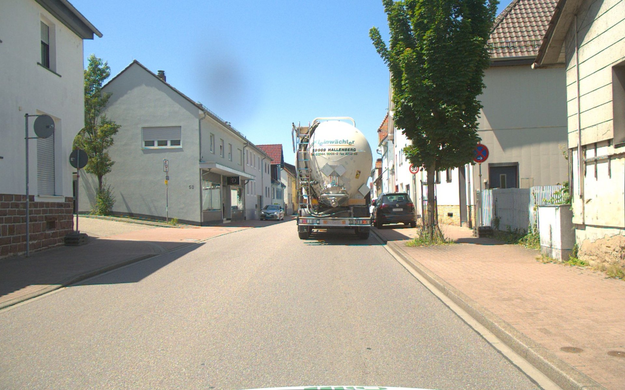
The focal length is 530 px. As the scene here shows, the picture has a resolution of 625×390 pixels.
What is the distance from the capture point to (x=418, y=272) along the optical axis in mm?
10326

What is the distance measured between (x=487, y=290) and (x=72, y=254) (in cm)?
1155

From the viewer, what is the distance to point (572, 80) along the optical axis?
9911mm

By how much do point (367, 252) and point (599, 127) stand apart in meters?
6.55

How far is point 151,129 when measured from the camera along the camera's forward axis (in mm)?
32000

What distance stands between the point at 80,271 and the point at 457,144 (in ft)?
32.2

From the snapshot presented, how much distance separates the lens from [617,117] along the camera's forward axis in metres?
8.40

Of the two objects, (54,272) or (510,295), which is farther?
(54,272)

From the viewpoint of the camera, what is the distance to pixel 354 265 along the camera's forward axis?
37.2 feet

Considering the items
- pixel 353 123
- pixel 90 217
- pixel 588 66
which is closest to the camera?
pixel 588 66

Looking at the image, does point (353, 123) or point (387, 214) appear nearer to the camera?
point (353, 123)

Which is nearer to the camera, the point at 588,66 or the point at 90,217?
the point at 588,66

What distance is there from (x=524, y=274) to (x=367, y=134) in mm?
8492

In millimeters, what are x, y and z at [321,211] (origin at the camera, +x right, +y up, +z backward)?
(114, -590, -16681)

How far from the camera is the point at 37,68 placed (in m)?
15.0

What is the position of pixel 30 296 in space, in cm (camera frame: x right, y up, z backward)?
(-478, -167, -875)

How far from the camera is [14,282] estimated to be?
987cm

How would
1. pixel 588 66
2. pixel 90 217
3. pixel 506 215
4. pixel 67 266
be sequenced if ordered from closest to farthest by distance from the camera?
1. pixel 588 66
2. pixel 67 266
3. pixel 506 215
4. pixel 90 217

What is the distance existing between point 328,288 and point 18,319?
4.47 meters

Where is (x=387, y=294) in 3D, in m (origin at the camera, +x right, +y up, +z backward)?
(1.06, -1.48, -7.95)

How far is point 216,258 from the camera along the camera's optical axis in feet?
44.1

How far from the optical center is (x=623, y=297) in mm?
6730

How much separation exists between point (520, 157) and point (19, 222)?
57.3 ft
